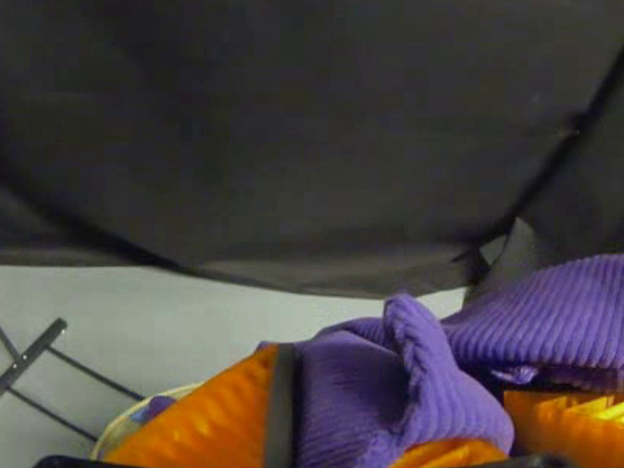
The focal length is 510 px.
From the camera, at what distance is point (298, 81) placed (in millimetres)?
728

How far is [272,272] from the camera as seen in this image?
45.49 inches

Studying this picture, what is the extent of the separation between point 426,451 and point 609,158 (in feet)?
3.370

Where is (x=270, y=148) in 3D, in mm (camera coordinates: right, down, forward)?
(-71, -163, 836)

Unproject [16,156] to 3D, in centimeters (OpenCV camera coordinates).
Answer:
(-54.0, -13.0, 79.0)

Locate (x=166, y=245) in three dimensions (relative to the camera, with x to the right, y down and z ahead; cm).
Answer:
(-31.0, 3.8, 104.5)

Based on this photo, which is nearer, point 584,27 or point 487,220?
point 584,27

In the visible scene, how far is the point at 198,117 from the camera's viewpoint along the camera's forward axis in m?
0.762

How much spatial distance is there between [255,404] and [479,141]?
892mm

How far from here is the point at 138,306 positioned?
1355mm

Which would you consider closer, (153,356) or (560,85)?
(560,85)

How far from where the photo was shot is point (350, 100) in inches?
30.42

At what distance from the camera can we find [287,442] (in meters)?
0.098

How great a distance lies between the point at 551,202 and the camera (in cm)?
105.6

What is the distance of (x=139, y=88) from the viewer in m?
0.699

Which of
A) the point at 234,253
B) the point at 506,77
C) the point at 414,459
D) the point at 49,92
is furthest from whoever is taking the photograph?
the point at 234,253

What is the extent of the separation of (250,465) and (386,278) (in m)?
1.180

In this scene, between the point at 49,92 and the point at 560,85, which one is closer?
the point at 49,92

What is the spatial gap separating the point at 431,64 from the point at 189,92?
391 millimetres

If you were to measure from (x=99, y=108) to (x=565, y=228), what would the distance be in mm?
995

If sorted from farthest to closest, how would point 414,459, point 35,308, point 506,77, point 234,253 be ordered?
point 35,308
point 234,253
point 506,77
point 414,459

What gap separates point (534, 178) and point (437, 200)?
9.50 inches

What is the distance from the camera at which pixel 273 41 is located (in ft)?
2.178
